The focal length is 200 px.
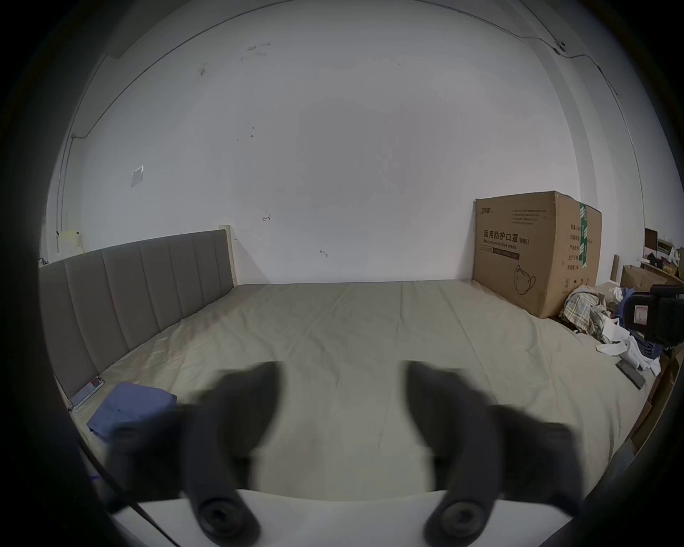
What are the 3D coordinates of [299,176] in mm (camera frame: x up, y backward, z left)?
(550, -1030, 241)

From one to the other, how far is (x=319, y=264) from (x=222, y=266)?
562mm

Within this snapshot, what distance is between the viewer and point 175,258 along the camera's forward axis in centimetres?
66.4

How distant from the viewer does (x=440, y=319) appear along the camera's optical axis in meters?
0.638

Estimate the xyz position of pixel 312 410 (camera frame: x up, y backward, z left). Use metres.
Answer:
(-0.250, -0.314, 0.055)

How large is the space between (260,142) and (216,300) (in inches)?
37.53

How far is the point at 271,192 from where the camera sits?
1.059 m

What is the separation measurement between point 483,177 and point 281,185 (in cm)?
121.1

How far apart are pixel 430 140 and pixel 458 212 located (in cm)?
45.1

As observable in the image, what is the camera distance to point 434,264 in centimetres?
110.9

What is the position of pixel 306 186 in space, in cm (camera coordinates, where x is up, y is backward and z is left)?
(48.6, -104.4, 19.7)

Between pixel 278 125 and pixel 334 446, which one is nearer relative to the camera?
pixel 334 446

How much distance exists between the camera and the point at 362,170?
39.52 inches

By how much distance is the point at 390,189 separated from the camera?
1.022m

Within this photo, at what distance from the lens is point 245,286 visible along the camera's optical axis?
1.149 m

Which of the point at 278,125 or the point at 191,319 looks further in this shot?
the point at 278,125

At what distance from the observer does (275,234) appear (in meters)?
1.119

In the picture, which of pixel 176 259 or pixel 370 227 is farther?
pixel 370 227

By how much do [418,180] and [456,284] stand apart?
0.617 metres

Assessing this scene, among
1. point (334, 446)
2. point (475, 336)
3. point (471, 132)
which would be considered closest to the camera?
point (334, 446)

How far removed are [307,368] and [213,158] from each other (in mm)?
1369

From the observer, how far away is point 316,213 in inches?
42.49

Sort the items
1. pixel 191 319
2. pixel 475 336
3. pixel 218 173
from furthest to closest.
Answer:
pixel 218 173, pixel 191 319, pixel 475 336
